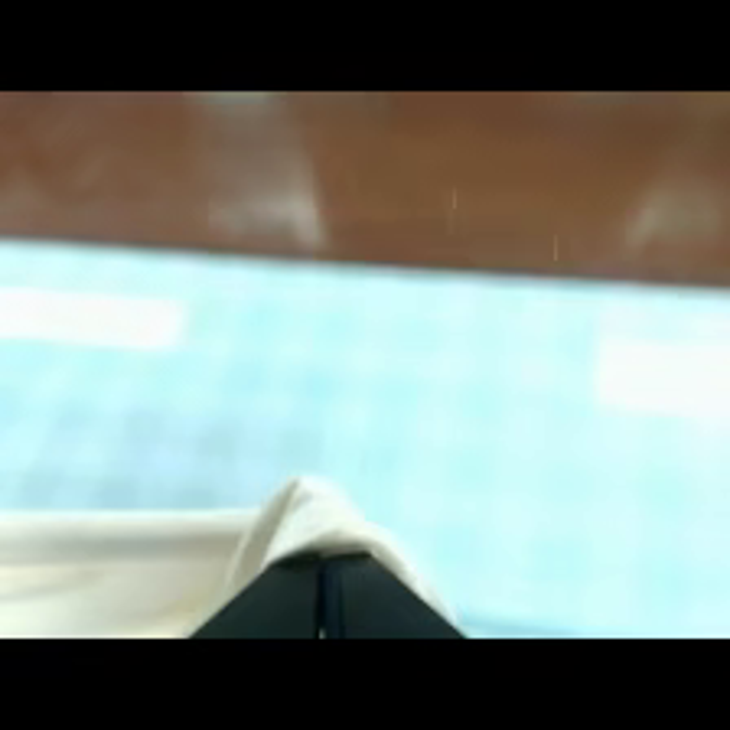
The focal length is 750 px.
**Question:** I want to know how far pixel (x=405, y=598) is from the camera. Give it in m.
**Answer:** Pixel (x=405, y=598) is at a depth of 0.149 m.

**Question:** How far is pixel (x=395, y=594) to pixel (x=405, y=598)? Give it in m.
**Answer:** The distance of pixel (x=395, y=594) from pixel (x=405, y=598) is about 0.002 m.

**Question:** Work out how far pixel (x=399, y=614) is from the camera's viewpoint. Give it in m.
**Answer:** The depth of pixel (x=399, y=614) is 0.140 m.

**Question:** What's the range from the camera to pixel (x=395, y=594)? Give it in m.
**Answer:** The distance between the camera and pixel (x=395, y=594) comes out to 0.150 m.

